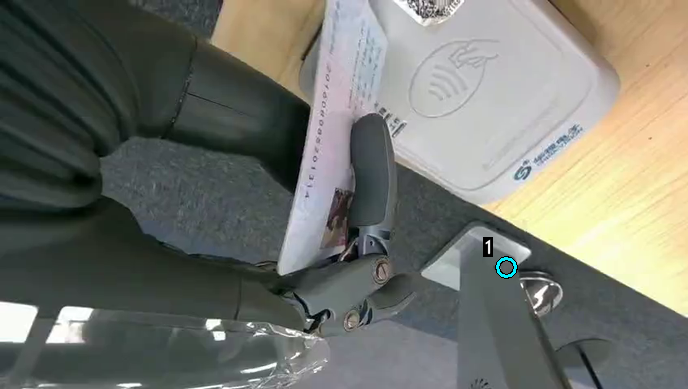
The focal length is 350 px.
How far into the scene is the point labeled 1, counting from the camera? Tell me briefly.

I'd estimate 1.28 meters.

